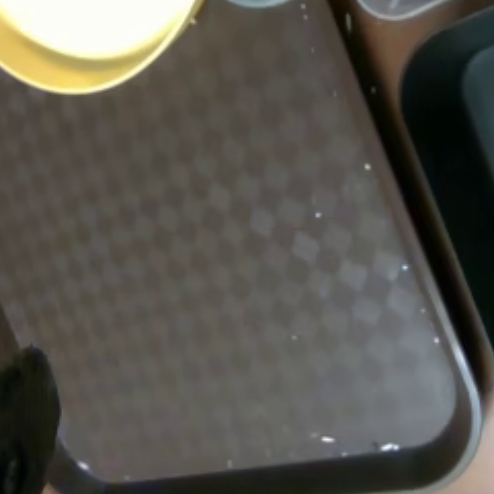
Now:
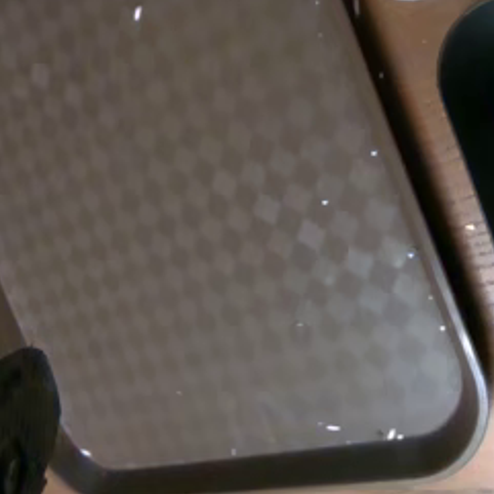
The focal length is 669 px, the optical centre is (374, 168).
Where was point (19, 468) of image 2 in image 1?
on the gripper
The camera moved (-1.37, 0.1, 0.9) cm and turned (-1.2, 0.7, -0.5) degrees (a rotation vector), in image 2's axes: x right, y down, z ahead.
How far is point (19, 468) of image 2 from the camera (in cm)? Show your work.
Same point in image 1: it moves with the camera, so can't triangulate
Depth by eye ≈ 8.7 cm
